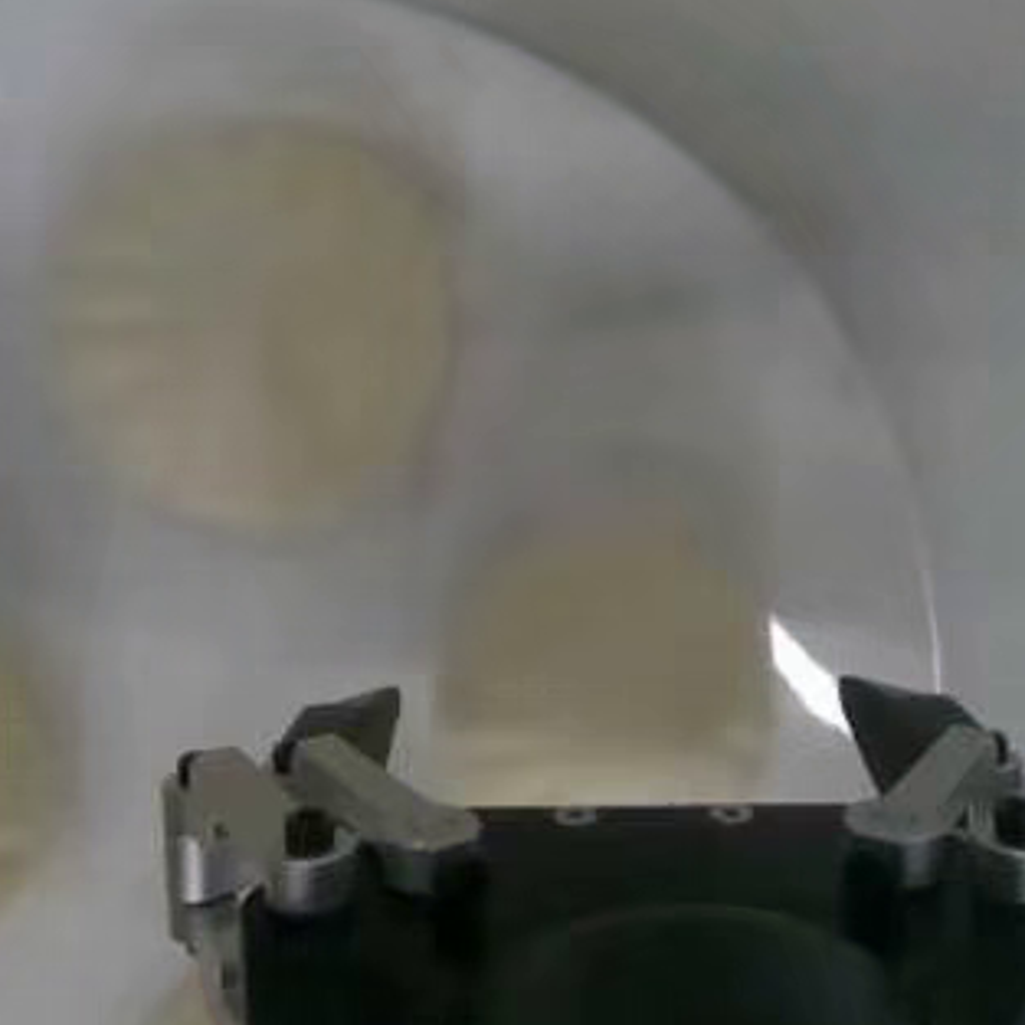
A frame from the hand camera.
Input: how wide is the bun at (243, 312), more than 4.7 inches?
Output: no
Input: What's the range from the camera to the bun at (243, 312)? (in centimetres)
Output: ~23.0 centimetres
